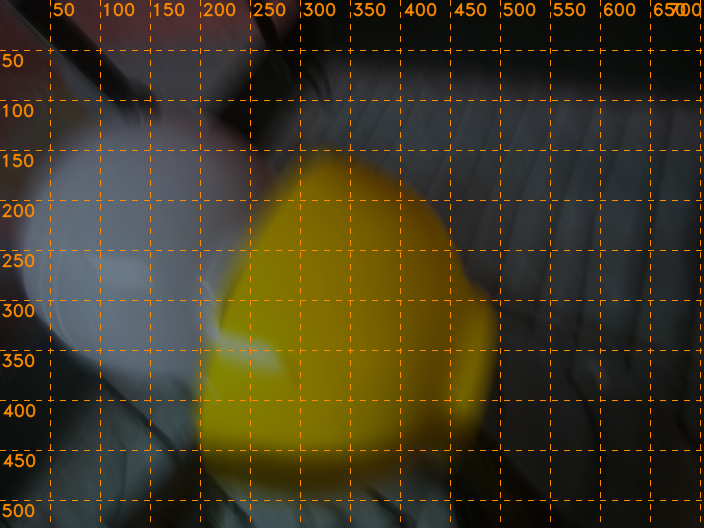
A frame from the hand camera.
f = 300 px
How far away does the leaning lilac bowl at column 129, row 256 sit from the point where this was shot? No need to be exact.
8 cm.

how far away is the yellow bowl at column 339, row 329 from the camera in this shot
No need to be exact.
6 cm.

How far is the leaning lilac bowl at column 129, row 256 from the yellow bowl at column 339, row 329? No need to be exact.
7 cm.

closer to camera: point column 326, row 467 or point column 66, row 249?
Point column 326, row 467.

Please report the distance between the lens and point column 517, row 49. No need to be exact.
18 cm.

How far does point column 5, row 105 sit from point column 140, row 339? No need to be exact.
26 cm.

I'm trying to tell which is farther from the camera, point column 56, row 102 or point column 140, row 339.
Point column 56, row 102.

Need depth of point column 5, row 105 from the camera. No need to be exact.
20 cm.

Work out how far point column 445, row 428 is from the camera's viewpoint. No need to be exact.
7 cm.

